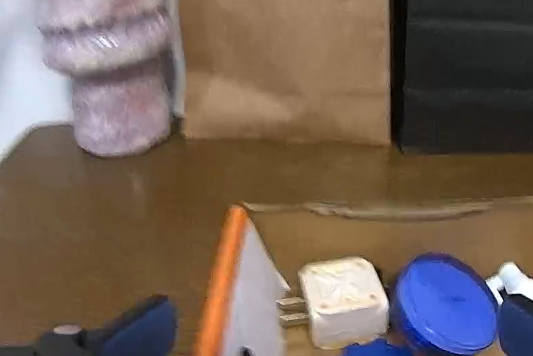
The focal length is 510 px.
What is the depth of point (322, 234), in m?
0.291
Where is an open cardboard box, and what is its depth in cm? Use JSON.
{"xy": [410, 224], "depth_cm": 28.9}
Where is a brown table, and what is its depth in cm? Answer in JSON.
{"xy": [71, 211], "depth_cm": 39.0}
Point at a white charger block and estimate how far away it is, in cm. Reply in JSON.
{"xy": [343, 300], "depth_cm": 26.7}
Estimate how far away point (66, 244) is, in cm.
35.4
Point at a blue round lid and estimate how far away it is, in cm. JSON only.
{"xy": [447, 309], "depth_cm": 26.6}
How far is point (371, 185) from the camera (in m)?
0.427
